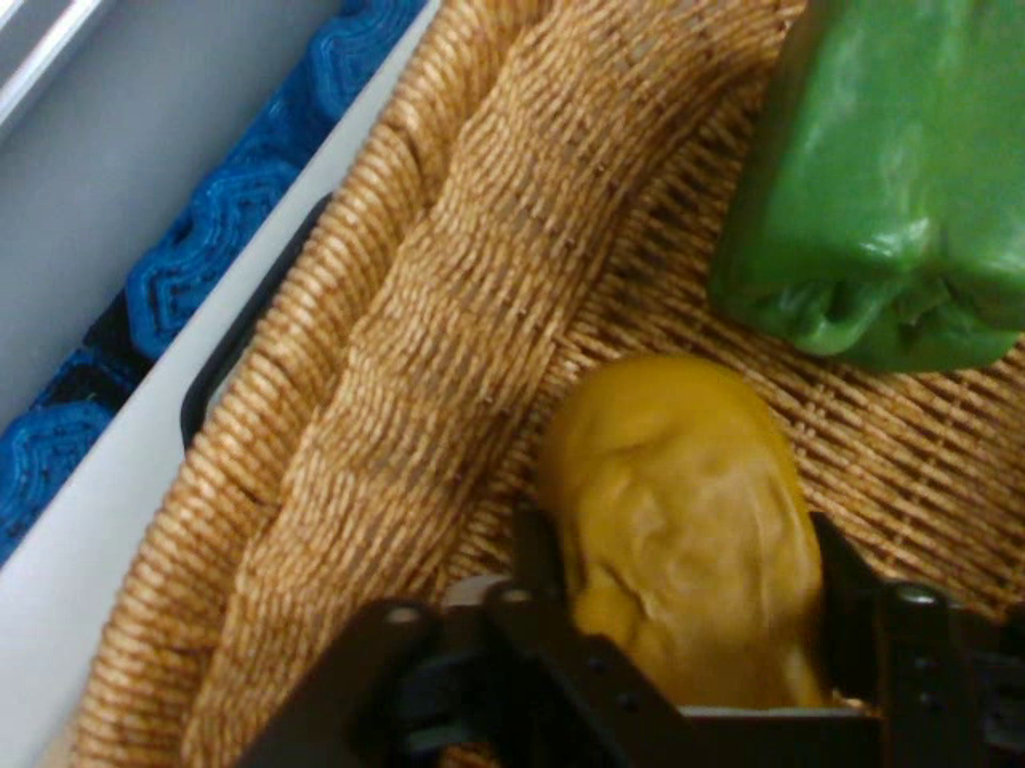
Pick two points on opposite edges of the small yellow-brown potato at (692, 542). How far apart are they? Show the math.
Physical size: about 4.1 cm
Edge pixels: (564, 577), (807, 511)
Apparent size = sqrt((807 - 564)^2 + (577 - 511)^2) = 252 px
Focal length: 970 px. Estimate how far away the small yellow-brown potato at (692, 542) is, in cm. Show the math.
Depth = focal length * physical size / apparent size = 970 * 4.1 / 252 = 15.8 cm
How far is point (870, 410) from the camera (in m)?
0.236
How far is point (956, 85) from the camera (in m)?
0.186
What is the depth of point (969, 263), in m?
0.181
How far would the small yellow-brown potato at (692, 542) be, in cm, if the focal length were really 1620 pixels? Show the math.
Depth = focal length * physical size / apparent size = 1620 * 4.1 / 252 = 26.4 cm
